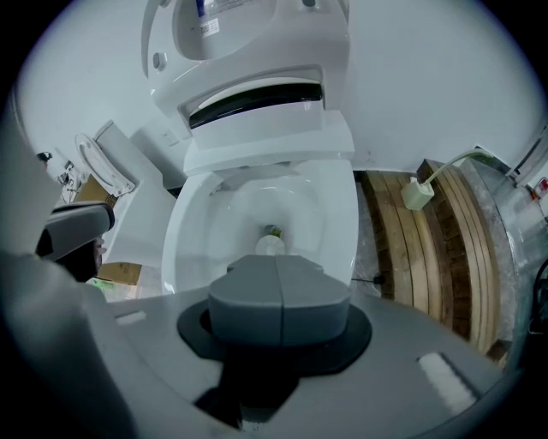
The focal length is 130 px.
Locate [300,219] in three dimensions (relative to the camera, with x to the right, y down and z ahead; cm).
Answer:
(6.7, 0.6, 35.8)

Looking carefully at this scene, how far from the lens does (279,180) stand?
1.210 ft

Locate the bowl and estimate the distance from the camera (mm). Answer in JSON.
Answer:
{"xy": [258, 201], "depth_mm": 399}

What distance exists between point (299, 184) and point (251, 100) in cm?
22.6

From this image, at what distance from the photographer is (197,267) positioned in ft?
0.84

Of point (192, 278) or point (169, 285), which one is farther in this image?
point (192, 278)

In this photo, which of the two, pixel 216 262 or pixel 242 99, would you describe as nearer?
pixel 242 99

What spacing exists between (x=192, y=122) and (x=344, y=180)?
362mm

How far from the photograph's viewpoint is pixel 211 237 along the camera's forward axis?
332 mm

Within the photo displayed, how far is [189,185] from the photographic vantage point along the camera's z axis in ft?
0.96

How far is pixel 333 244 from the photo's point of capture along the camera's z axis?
174 millimetres

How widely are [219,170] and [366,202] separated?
0.68 metres

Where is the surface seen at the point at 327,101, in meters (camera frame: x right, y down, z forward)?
(0.095, -0.214, 0.181)

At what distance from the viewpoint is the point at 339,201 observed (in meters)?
0.20

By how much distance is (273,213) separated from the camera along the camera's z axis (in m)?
0.41

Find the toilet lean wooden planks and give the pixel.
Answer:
[441,258]

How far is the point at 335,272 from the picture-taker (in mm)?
154

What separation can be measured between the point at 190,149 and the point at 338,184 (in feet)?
1.24

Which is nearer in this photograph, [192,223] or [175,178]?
[192,223]

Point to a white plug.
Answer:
(417, 195)
